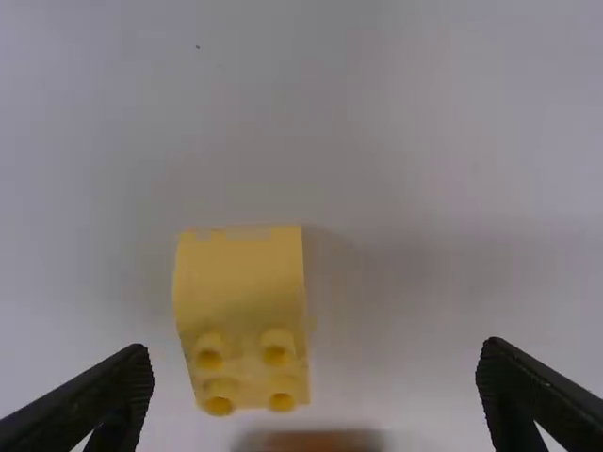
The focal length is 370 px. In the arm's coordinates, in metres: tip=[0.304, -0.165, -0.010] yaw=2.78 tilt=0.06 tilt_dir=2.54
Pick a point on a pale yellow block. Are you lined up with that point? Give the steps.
Pale yellow block: at (239, 298)
Going straight down, the gripper lands at: (311, 357)
Error right in the image: about -0.017 m
Error up in the image: about 0.018 m
Image right, in the arm's axes = (cos(yaw), sin(yaw)) = (cos(2.78), sin(2.78)) = (-0.935, 0.354)
Image up, in the arm's axes = (-sin(yaw), cos(yaw)) = (-0.354, -0.935)
Move = error right * image right + error up * image up = -0.017 * (-0.935, 0.354) + 0.018 * (-0.354, -0.935) = (0.010, -0.023) m
New position = tip + move = (0.304, -0.165) + (0.010, -0.023) = (0.314, -0.188) m
Distance to move = sqrt(0.010^2 + (-0.023)^2) = 0.025 m
Lined up (within 0.02 m)? 0.025 >= 0.02, so no
